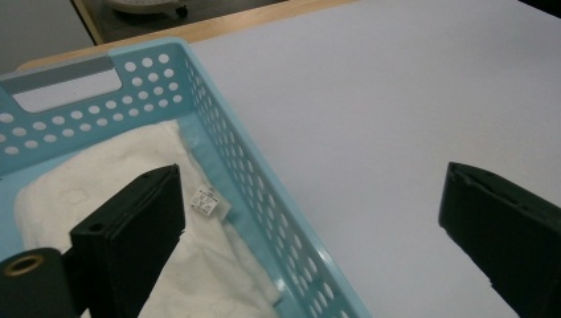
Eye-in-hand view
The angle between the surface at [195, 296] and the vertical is 83°.
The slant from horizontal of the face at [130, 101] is 84°.
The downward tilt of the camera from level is 52°.
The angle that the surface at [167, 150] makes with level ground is 27°.
